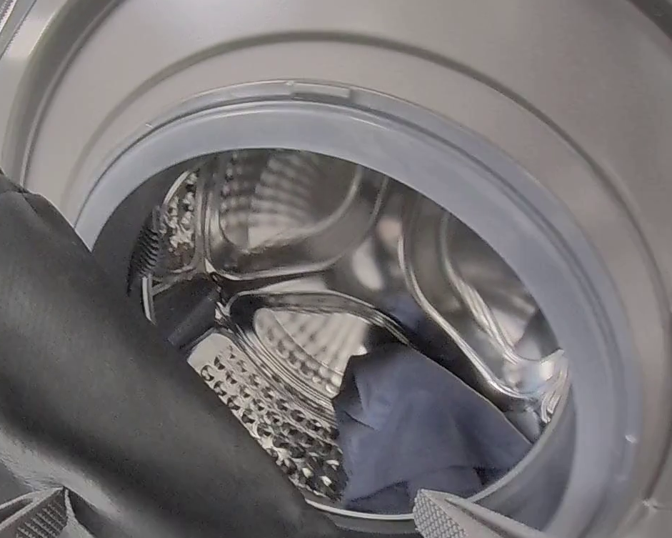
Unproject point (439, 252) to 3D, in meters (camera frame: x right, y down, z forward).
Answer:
(0.111, -0.018, 0.405)

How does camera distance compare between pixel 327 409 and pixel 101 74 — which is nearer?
pixel 101 74

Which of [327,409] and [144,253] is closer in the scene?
[144,253]

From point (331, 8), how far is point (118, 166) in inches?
4.33

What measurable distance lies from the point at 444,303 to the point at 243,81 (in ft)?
1.131

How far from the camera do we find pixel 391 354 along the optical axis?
413mm

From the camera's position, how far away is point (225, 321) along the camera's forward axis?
53.2cm

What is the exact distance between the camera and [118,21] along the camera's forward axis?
12.6 centimetres

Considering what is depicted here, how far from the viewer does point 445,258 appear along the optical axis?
1.333 feet

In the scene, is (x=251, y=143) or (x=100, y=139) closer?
(x=251, y=143)

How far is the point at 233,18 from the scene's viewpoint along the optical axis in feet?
0.383

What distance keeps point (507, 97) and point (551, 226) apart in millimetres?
39

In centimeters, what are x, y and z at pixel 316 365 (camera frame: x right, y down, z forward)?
(-2.4, 13.2, 50.2)

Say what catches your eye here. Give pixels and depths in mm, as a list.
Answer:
- navy garment (417, 434): 313 mm

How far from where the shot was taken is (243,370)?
0.502 m

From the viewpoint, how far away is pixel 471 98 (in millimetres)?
107

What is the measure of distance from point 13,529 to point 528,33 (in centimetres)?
17.9

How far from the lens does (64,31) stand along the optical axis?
12.7 cm
